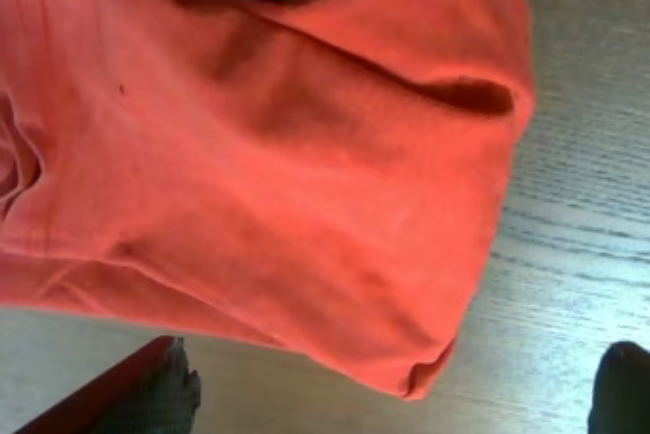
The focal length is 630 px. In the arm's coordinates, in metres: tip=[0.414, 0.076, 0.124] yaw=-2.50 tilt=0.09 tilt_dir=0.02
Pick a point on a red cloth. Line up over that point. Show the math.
Red cloth: at (159, 114)
Going straight down, the gripper lands at: (417, 151)
Error right in the image ≈ -0.075 m
Error up in the image ≈ 0.008 m
Image right, in the arm's axes = (cos(yaw), sin(yaw)) = (cos(-2.50), sin(-2.50)) = (-0.801, -0.598)
Image up, in the arm's axes = (-sin(yaw), cos(yaw)) = (0.598, -0.801)
Move = error right · image right + error up · image up = -0.075 · (-0.801, -0.598) + 0.008 · (0.598, -0.801) = (0.065, 0.038) m
Target = tip + move = (0.414, 0.076) + (0.065, 0.038) = (0.479, 0.114) m
Length of the move = √(0.065² + 0.038²) = 0.075 m
Lined up before the move (within 0.02 m)? 0.075 ≥ 0.02, so no
